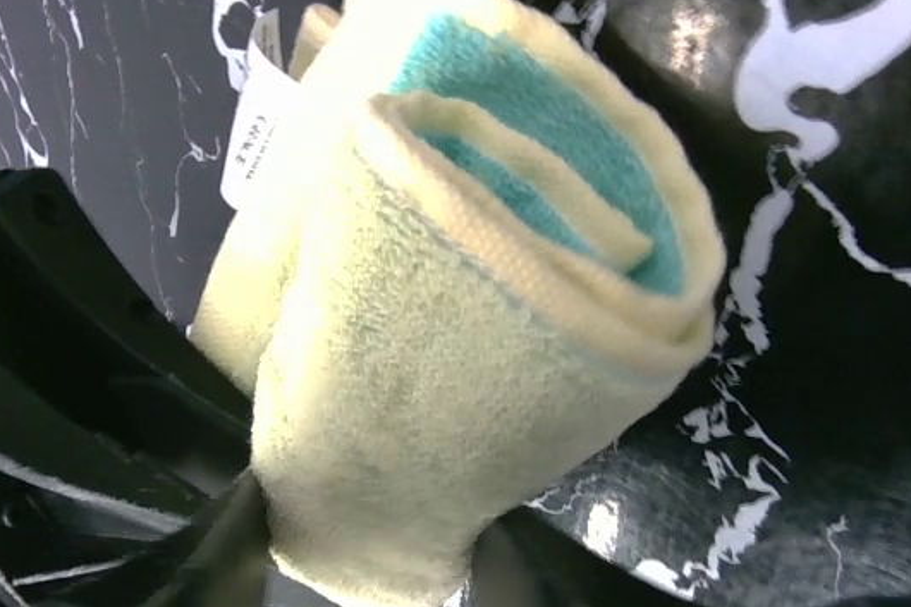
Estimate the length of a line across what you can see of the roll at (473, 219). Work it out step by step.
Actual size ≈ 8.0 cm
Edges: (253, 424), (621, 83)
Size in pixels = √((621 − 253)² + (424 − 83)²) = 502 px
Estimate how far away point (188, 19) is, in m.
0.18
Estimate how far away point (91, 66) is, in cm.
22.2
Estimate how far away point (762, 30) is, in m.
0.09
